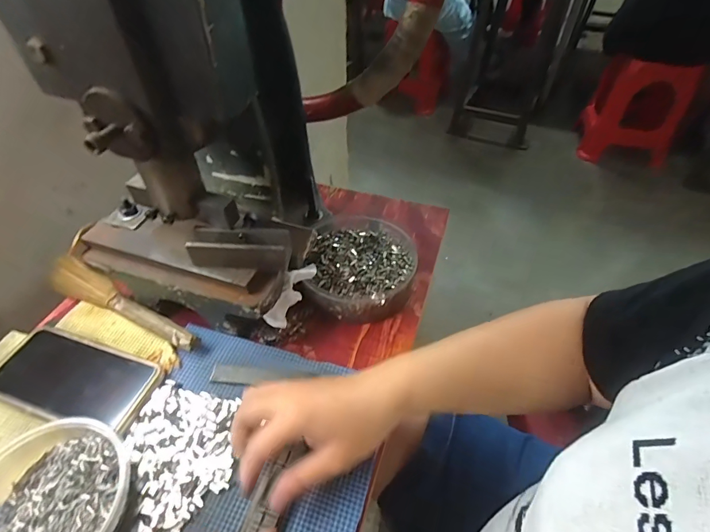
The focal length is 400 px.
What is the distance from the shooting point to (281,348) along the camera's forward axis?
411 millimetres

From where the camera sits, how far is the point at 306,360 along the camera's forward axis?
1.307ft

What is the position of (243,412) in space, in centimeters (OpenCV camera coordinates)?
(-8.7, 11.4, 31.0)

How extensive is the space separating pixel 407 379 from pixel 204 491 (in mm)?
183

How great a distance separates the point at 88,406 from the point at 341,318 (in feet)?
0.810

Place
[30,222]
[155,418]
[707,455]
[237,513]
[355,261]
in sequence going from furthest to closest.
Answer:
1. [30,222]
2. [355,261]
3. [155,418]
4. [237,513]
5. [707,455]

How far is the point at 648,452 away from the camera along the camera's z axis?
0.197 meters

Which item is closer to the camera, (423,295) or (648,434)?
(648,434)

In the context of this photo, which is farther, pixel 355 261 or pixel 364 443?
pixel 355 261

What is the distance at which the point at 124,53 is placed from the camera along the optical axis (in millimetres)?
259

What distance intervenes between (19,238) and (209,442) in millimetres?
421

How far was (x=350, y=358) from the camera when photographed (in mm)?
410

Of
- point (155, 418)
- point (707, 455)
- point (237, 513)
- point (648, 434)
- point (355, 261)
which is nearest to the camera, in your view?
point (707, 455)

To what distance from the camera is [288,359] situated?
1.306 feet

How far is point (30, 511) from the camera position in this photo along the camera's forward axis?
292 millimetres

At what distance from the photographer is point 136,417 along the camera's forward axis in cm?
35.8

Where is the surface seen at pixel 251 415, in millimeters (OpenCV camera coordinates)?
(-80, 116, 307)

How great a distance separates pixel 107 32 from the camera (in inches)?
9.89

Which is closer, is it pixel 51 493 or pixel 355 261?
pixel 51 493

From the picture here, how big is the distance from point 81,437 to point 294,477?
178mm

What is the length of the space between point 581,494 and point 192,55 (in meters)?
0.346

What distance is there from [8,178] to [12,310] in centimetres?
17.5

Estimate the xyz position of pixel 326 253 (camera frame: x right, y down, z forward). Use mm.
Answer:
(-33, -14, 463)
